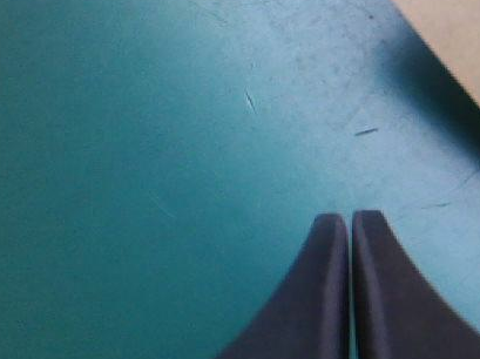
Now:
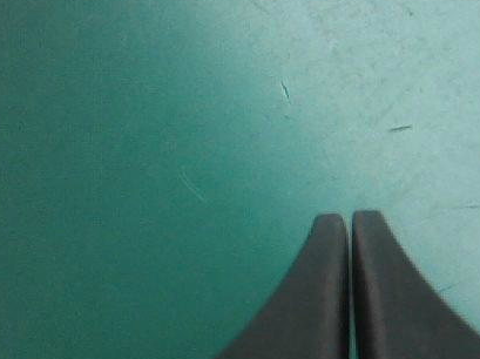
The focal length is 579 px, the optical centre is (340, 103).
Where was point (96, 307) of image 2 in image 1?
[71, 331]
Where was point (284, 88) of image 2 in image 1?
[249, 99]
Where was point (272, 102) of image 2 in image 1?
[238, 114]
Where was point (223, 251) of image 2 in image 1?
[196, 266]
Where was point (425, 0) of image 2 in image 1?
[384, 3]
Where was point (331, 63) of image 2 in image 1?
[295, 71]
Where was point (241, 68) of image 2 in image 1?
[205, 81]
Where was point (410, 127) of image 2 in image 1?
[375, 130]
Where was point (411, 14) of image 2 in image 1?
[371, 18]
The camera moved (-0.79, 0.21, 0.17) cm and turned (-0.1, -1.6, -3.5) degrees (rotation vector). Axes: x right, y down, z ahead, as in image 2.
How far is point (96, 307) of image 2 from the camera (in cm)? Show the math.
In image 1: (71, 331)
Lens distortion: small
Without the rotation = (71, 331) rotated by (0.1, 1.6, 3.5) degrees = (77, 311)
Disparity in x = 77 - 96 = -19 px
Pixels from centre = 77 - 340 = -263 px
Depth = (focal length * move right - pixels from centre * move ahead) / disparity = (579 * (-0.79) - (-263) * 0.17) / (-19) = (-457.41 - (-44.71)) / (-19) = -412.7 / (-19) = 21.7 cm
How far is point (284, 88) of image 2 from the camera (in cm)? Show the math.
In image 1: (249, 99)
Lens distortion: small
Without the rotation = (249, 99) rotated by (0.1, 1.6, 3.5) degrees = (266, 93)
Disparity in x = 266 - 284 = -18 px
Pixels from centre = 266 - 340 = -74 px
Depth = (focal length * move right - pixels from centre * move ahead) / disparity = (579 * (-0.79) - (-74) * 0.17) / (-18) = (-457.41 - (-12.58)) / (-18) = -444.83 / (-18) = 24.7 cm
